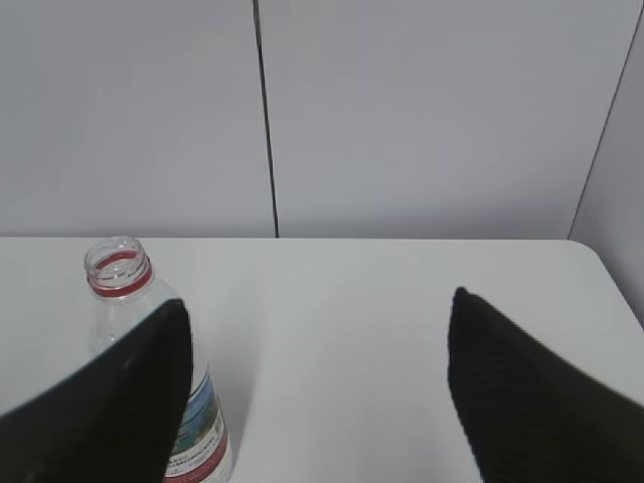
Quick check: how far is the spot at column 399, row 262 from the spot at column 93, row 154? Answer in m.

0.39

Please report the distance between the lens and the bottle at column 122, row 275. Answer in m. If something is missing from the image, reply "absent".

0.25

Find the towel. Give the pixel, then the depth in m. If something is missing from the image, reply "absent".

absent

